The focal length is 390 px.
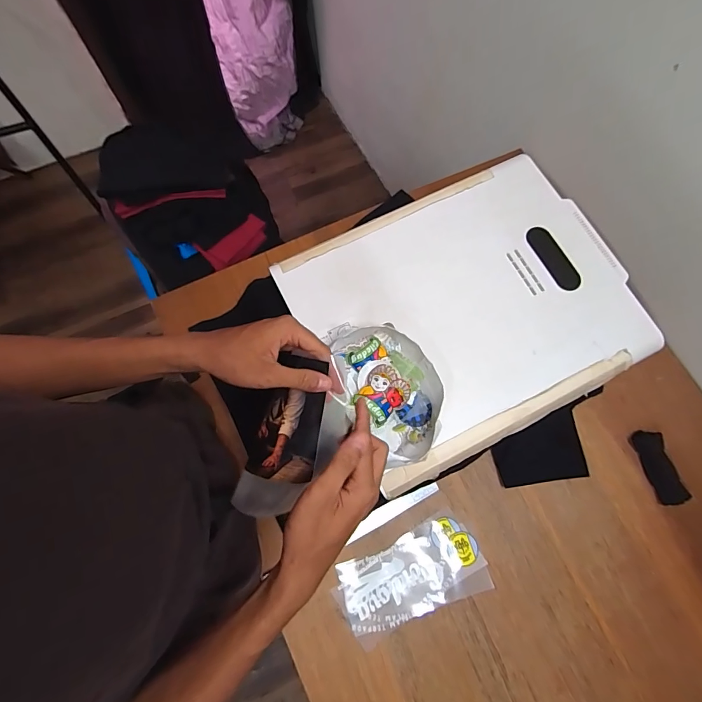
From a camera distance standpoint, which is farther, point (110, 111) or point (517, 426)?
point (110, 111)

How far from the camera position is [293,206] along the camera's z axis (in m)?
1.806

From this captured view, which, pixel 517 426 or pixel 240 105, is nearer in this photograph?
pixel 517 426

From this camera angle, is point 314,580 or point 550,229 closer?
point 314,580

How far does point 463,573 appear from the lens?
0.666 m

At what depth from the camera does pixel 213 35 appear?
1.552 metres

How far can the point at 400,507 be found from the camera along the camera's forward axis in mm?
690

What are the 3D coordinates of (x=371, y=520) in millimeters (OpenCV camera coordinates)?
(35, 297, 687)

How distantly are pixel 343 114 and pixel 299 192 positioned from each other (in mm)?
485

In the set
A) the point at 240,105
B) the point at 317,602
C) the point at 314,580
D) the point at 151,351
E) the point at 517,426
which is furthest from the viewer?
the point at 240,105

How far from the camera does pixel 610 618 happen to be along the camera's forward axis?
65.9 cm

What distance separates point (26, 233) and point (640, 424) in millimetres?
2308

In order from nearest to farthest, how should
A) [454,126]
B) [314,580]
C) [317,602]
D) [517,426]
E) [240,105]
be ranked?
[314,580], [517,426], [317,602], [454,126], [240,105]

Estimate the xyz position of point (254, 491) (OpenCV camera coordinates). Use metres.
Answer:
(-0.103, 0.149, 0.417)

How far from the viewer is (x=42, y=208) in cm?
173.5

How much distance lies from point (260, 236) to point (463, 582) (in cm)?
90.3

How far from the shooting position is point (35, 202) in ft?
5.682

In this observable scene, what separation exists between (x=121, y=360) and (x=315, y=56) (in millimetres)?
2147

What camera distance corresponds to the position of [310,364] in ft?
1.283

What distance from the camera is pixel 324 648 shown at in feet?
2.076

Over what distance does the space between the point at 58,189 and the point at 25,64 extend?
17.97 inches

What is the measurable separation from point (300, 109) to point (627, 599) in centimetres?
218.3

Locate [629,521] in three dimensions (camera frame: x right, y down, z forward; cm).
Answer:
(49.7, 30.3, 69.8)
